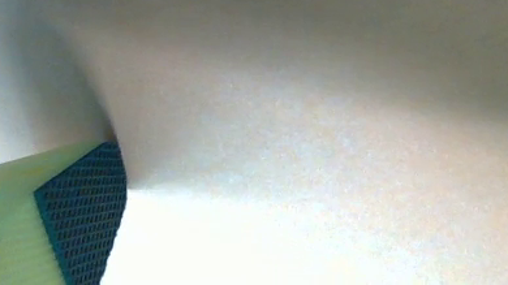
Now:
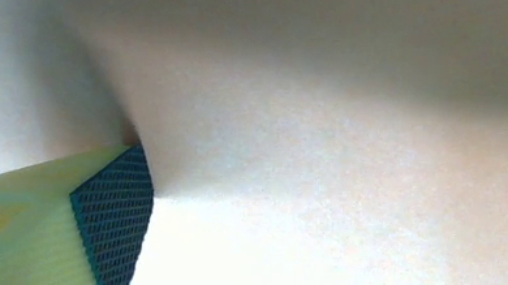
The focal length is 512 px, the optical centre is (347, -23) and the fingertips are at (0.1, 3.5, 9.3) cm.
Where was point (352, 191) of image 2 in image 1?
[352, 188]
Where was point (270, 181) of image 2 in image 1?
[259, 175]
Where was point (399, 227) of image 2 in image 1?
[406, 223]
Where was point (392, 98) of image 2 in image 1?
[396, 103]
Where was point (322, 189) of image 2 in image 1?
[318, 184]
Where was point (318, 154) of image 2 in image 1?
[314, 151]
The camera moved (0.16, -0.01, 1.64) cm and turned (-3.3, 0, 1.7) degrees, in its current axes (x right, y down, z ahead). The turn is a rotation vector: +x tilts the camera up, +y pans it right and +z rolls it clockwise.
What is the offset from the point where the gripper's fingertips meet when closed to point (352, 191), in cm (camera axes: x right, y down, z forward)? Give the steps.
In image 1: (352, 188)
Lens distortion: small
Without the rotation = (352, 188) rotated by (3.3, 0, -1.7) degrees = (358, 154)
Parallax in y = 154 − 191 = -37 px
Pixels from centre = 154 − (-23) = 177 px
Depth = (focal length × move down − pixels from centre × move ahead) / parallax = (512 × (-0.01) − 177 × 1.64) / (-37) = (-5.12 − 290.28) / (-37) = -295.4 / (-37) = 8.0 cm
Right of the camera = (x − centre x) × depth / focal length = (352 − 347) × 8.0 / 512 = 0.1 cm
Down from the camera = (y − centre y) × depth / focal length = (191 − (-23)) × 8.0 / 512 = 3.3 cm
Offset = (right, down, depth) − fingertips = (0.1, 3.3, 8.0) − (0.1, 3.5, 9.3) = (0.0, -0.2, -1.3) cm
Is that point where the fingertips would close? yes
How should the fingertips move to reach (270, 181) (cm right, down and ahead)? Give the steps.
In image 1: (259, 175)
Lens distortion: small
Without the rotation = (259, 175) rotated by (3.3, 0, -1.7) degrees = (266, 144)
Parallax in y = 144 − 181 = -37 px
Pixels from centre = 144 − (-23) = 167 px
Depth = (focal length × move down − pixels from centre × move ahead) / parallax = (512 × (-0.01) − 167 × 1.64) / (-37) = (-5.12 − 273.88) / (-37) = -279 / (-37) = 7.5 cm
Right of the camera = (x − centre x) × depth / focal length = (270 − 347) × 7.5 / 512 = -1.1 cm
Down from the camera = (y − centre y) × depth / focal length = (181 − (-23)) × 7.5 / 512 = 3.0 cm
Offset = (right, down, depth) − fingertips = (-1.1, 3.0, 7.5) − (0.1, 3.5, 9.3) = (-1.2, -0.5, -1.8) cm
Is that point where the fingertips would close? maybe
